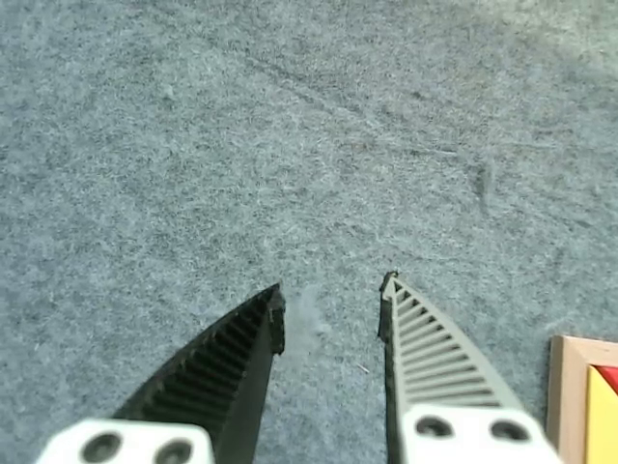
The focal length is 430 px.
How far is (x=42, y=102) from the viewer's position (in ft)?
0.62

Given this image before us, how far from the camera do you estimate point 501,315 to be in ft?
0.57

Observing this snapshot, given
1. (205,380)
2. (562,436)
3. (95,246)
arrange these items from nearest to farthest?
(205,380) < (562,436) < (95,246)

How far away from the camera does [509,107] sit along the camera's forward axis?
0.624ft

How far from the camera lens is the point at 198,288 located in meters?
0.17

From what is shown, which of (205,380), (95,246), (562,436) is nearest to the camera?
(205,380)

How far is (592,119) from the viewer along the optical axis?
0.621 ft

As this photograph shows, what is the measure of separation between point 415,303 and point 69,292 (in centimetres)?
13.6

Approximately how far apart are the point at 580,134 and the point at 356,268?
0.11 meters

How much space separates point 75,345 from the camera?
0.17m

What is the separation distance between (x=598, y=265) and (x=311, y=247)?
4.58 inches

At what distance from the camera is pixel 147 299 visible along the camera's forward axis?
17.4 centimetres

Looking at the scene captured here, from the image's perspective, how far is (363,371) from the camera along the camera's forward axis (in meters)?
0.17

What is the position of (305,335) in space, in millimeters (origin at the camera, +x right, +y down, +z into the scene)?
(-1, 40, 171)

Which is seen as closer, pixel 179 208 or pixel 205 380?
pixel 205 380

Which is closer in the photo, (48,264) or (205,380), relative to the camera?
(205,380)

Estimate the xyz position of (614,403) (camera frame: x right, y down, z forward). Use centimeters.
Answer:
(11.1, 6.2, 15.8)

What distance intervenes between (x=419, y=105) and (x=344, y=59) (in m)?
0.04

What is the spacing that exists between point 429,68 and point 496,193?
0.206ft

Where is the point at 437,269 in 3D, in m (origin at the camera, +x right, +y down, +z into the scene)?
(0.052, 0.015, 0.177)

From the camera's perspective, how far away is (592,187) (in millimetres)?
184

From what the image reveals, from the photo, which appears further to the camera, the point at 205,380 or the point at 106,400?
the point at 106,400

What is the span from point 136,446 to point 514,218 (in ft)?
0.53
